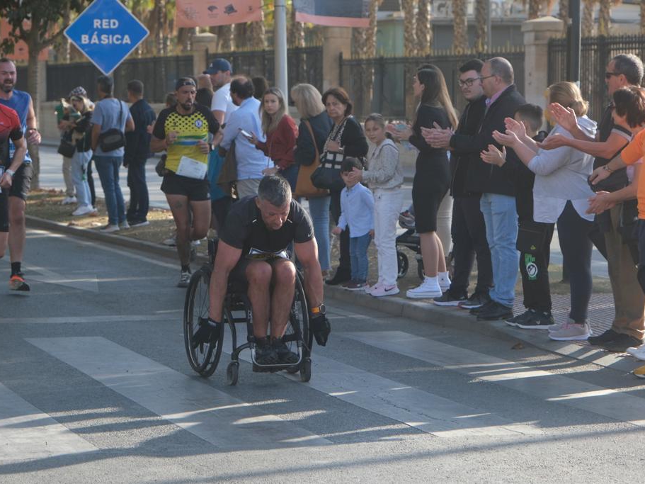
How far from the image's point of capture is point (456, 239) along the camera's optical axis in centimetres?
1035

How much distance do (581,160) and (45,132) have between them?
1536 inches

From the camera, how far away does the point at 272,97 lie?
1151cm

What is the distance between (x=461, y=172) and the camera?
9.82 meters

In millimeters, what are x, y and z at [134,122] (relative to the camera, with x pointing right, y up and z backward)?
(-2540, 1614, -15684)

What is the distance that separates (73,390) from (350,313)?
3.56m

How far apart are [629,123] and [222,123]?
23.2 ft

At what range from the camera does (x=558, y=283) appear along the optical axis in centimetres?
1128

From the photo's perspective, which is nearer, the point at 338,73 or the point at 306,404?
the point at 306,404

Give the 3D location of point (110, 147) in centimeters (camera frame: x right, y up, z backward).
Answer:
(-278, 124, -1527)

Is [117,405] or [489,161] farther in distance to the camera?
[489,161]

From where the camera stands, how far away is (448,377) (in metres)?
7.79

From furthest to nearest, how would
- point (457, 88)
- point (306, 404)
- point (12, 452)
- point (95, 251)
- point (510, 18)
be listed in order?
point (510, 18) → point (457, 88) → point (95, 251) → point (306, 404) → point (12, 452)

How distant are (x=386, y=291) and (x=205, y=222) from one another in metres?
2.25

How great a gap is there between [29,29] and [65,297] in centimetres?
1064

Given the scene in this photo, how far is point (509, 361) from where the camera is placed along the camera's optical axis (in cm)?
835

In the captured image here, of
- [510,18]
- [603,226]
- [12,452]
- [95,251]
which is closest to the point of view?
[12,452]

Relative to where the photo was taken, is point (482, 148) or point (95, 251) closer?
point (482, 148)

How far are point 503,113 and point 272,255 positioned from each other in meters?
3.02

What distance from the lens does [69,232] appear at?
16.2 metres

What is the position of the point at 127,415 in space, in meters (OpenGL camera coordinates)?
(-1.13, -1.00, -6.71)

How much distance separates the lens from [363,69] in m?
29.8

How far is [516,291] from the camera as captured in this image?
1082 cm
